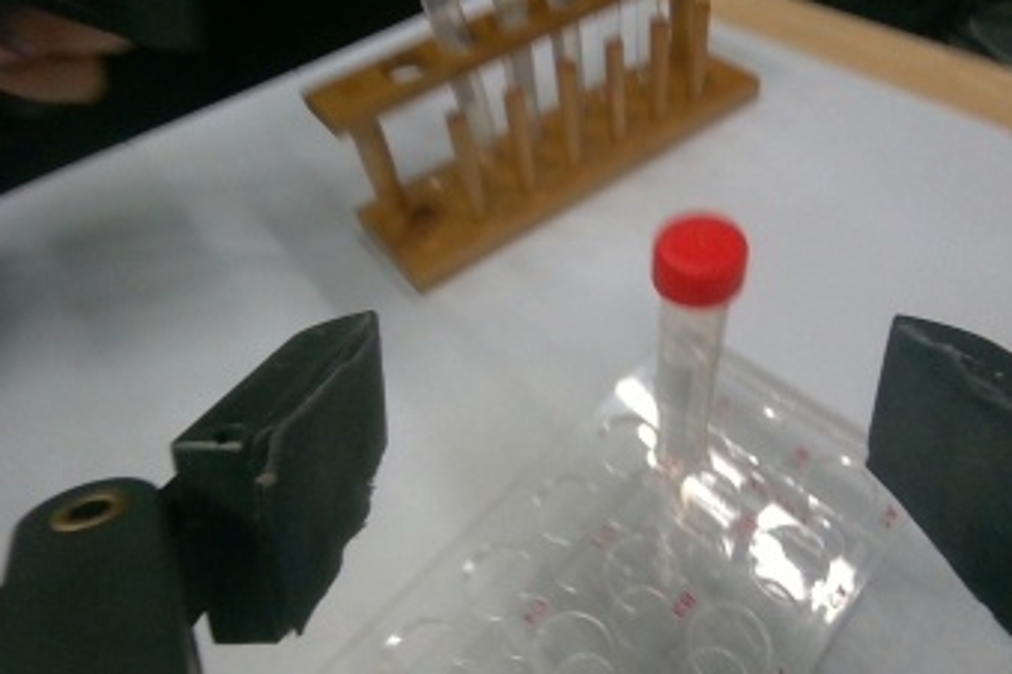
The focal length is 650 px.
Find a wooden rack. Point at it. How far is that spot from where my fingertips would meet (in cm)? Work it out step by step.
Where the fingertips would meet: pixel (614, 353), depth ≈ 11.2 cm
Wooden rack: pixel (443, 216), depth ≈ 33.2 cm
Ahead = object depth - fingertip depth = 33.2 - 11.2 = 22.0 cm
Right of the fingertips ≈ -7.0 cm
Down from the fingertips ≈ -5.7 cm
Straight-line distance = sqrt(ahead^2 + right^2 + down^2) = sqrt(22.0^2 + (-7.0)^2 + (-5.7)^2) = 23.8 cm
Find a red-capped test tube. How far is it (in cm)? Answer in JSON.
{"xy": [703, 249], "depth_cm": 14.0}
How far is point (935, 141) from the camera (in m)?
0.35
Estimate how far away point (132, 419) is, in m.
0.28
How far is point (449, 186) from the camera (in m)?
0.35
